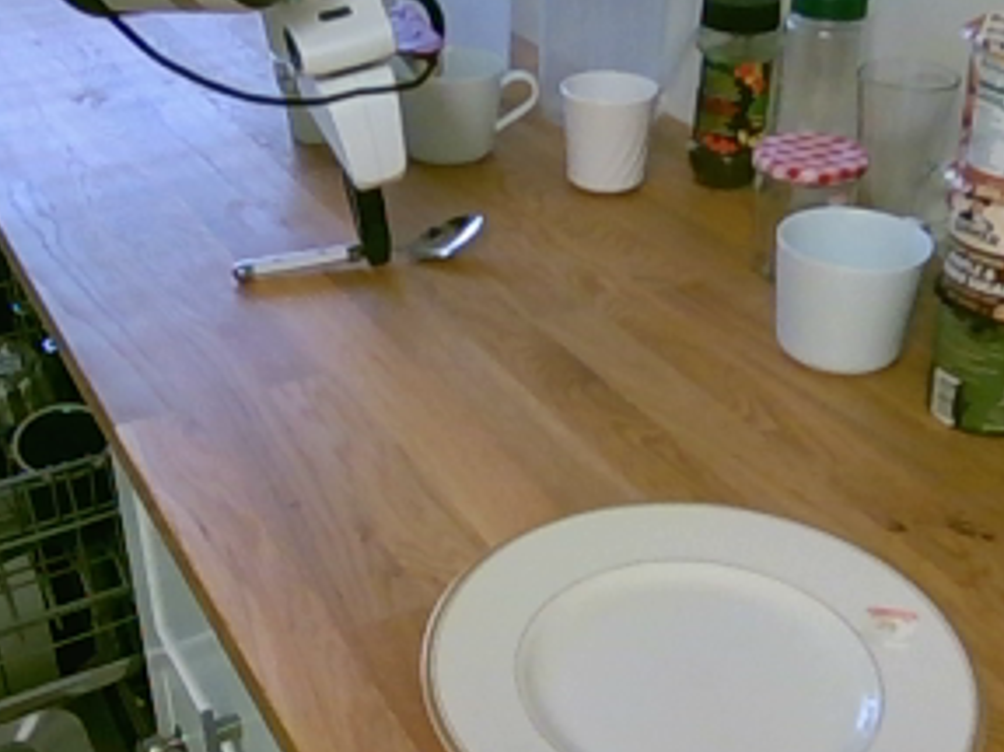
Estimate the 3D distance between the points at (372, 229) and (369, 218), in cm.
1.0
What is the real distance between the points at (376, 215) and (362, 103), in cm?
13.8
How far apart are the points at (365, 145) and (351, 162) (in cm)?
1.5
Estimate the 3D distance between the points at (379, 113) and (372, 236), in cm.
14.8
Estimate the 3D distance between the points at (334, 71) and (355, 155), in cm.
5.5
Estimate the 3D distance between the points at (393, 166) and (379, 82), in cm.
5.5
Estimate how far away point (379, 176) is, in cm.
89.6
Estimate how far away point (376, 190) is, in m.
0.985
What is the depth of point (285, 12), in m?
0.884
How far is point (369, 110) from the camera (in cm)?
87.4
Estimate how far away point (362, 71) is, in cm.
87.5
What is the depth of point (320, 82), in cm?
87.2
